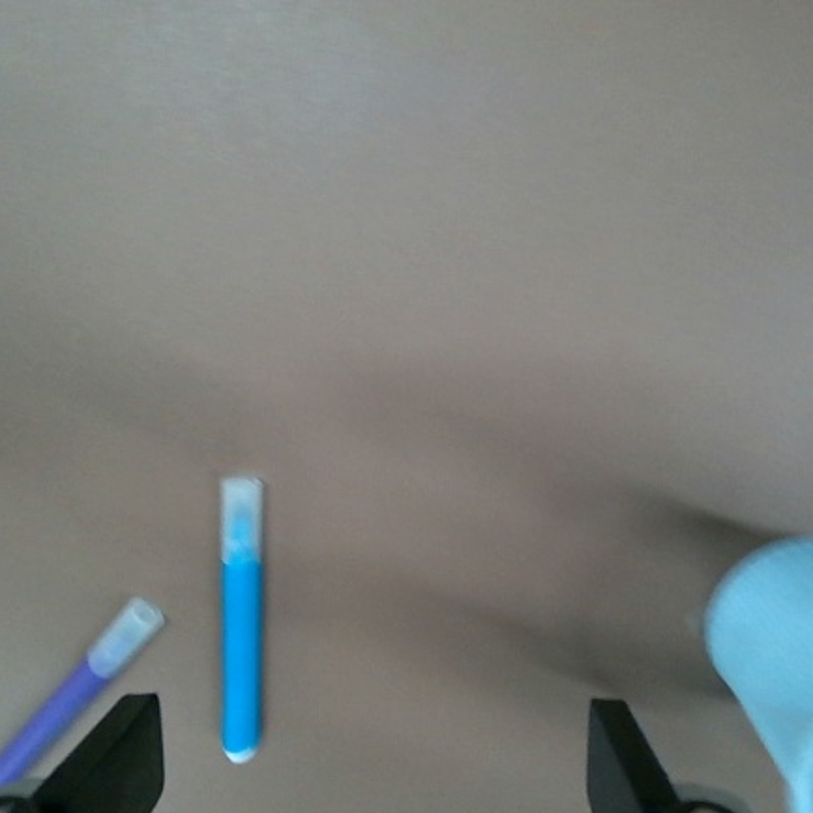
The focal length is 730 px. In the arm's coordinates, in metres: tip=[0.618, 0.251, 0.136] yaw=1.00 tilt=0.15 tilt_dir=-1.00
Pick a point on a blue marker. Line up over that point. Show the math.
Blue marker: pixel (240, 620)
Spot straight below the gripper: (423, 512)
Gap right in the image ≈ -0.078 m
Gap up in the image ≈ -0.047 m
Image right, in the arm's axes = (cos(yaw), sin(yaw)) = (cos(1.00), sin(1.00)) = (0.540, 0.841)
Image up, in the arm's axes = (-sin(yaw), cos(yaw)) = (-0.841, 0.540)
Move = gap right × image right + gap up × image up = -0.078 × (0.540, 0.841) + (-0.047) × (-0.841, 0.540) = (-0.003, -0.091) m
Target = tip + move = (0.618, 0.251) + (-0.003, -0.091) = (0.615, 0.160) m
Length of the move = √((-0.003)² + (-0.091)²) = 0.091 m
Lined up already (within 0.02 m)? 0.091 ≥ 0.02, so no
